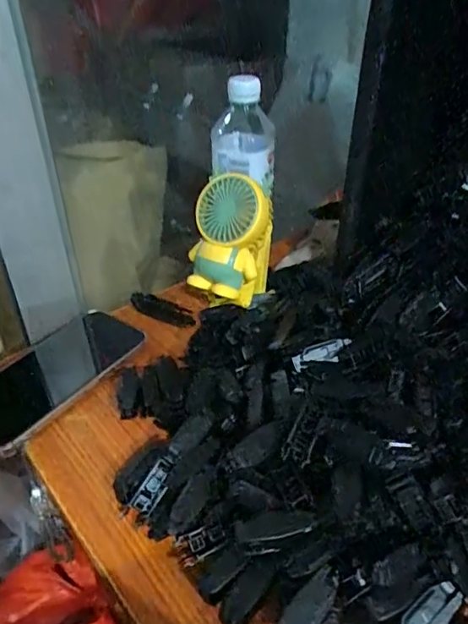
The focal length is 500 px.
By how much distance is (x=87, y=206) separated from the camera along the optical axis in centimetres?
80.7

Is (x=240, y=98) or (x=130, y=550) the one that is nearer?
(x=130, y=550)

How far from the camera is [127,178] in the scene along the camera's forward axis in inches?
30.72

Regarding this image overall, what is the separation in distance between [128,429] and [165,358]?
7.9cm

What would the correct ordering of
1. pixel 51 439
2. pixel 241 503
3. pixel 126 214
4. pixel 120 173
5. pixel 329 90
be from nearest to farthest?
pixel 241 503 < pixel 51 439 < pixel 120 173 < pixel 126 214 < pixel 329 90

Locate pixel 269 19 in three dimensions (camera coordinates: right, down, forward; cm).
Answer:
(6.5, -53.0, 90.7)

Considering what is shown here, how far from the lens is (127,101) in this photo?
0.68 m

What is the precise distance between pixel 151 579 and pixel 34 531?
2.257 ft

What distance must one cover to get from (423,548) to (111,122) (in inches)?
27.90

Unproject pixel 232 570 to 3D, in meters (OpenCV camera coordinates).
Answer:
(-0.001, 0.156, 0.301)

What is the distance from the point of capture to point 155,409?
16.40 inches

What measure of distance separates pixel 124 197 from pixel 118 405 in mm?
477

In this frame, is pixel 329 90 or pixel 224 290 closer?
pixel 224 290

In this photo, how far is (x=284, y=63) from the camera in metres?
1.06

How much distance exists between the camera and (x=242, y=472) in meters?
0.32

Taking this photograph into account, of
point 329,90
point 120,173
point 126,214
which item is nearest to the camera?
point 120,173

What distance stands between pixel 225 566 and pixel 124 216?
0.66 metres

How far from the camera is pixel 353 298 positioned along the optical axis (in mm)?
426

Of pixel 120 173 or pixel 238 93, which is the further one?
pixel 120 173

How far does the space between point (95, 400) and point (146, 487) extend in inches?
4.45

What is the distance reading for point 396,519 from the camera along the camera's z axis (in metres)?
0.29

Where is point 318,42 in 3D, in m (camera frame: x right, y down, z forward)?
(0.169, -0.539, 1.002)

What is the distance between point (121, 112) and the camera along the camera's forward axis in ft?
2.37
